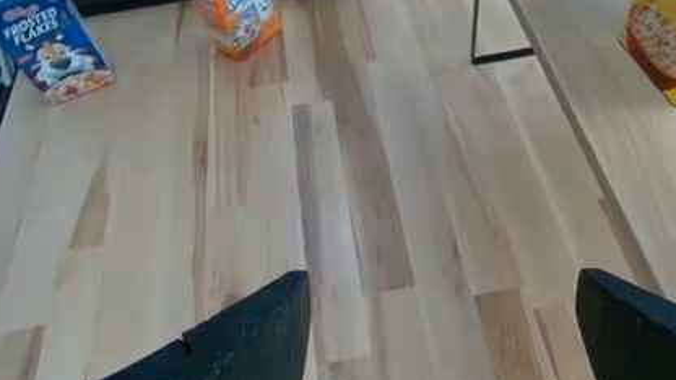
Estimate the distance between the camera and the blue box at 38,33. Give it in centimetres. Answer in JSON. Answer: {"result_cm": 56.4}
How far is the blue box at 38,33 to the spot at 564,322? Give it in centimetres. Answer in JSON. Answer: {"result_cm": 56.8}
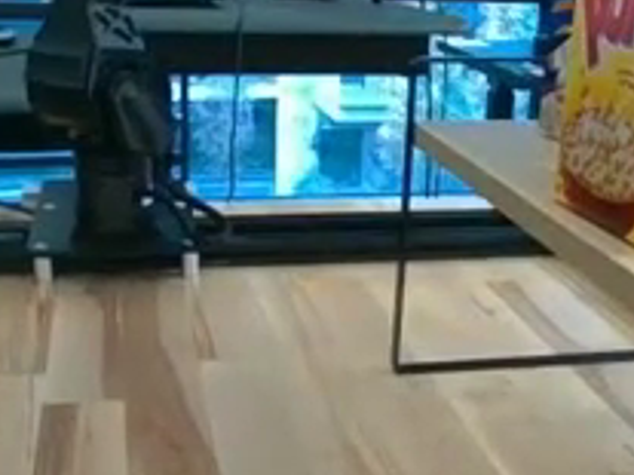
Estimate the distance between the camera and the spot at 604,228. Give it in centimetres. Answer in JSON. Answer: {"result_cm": 35.6}
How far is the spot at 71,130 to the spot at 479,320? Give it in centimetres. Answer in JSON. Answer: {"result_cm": 32.1}
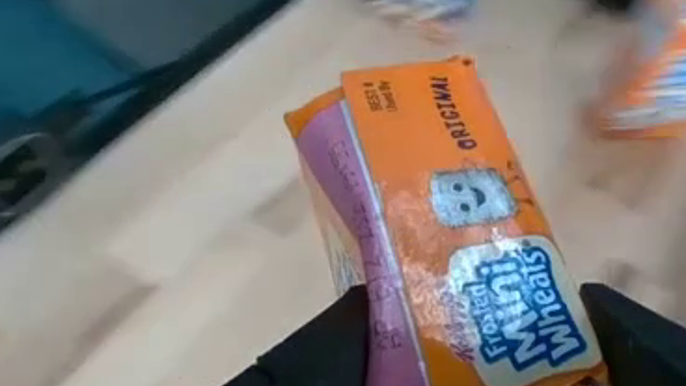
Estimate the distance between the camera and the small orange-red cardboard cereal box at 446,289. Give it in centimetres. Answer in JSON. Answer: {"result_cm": 9.2}
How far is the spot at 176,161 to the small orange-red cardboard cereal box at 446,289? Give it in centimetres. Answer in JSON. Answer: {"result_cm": 35.4}
